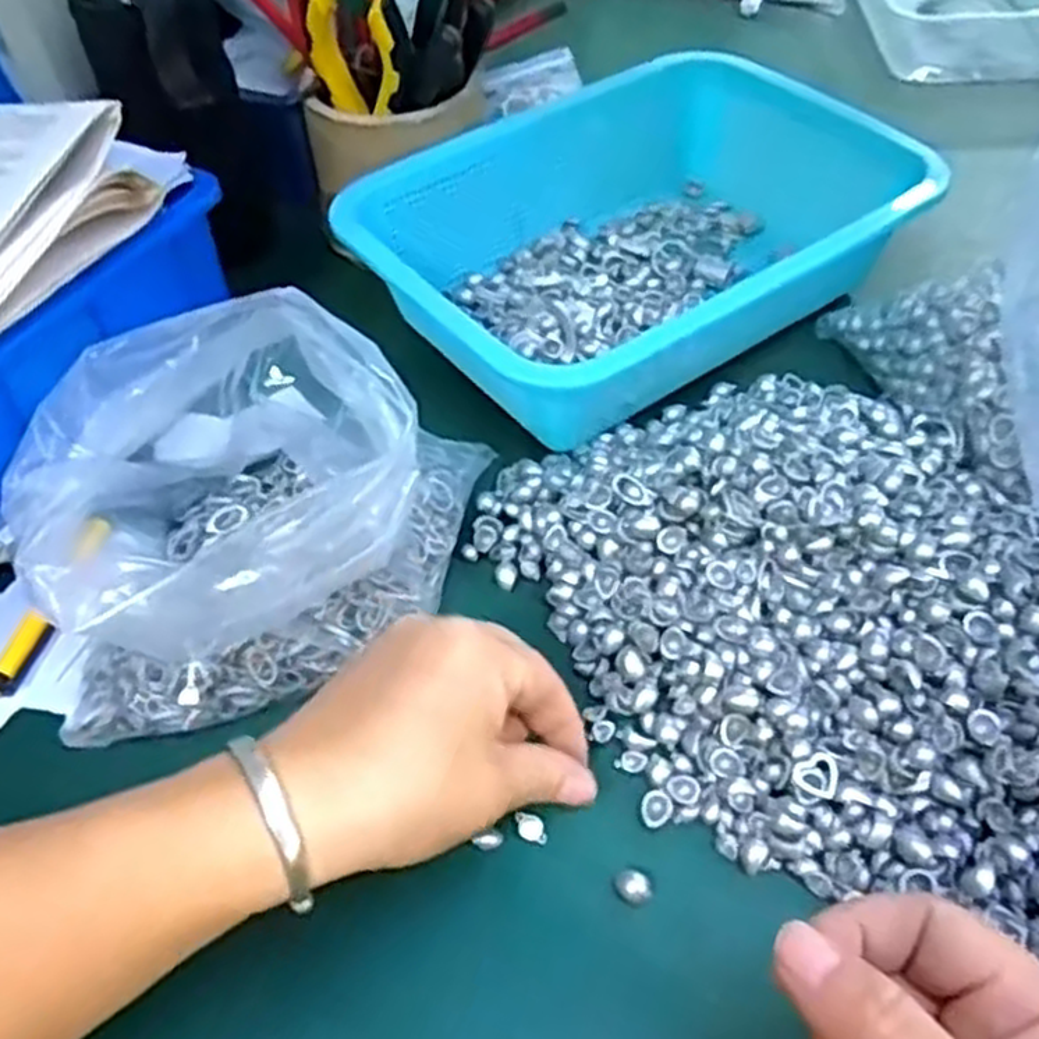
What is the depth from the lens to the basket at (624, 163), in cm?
50.4
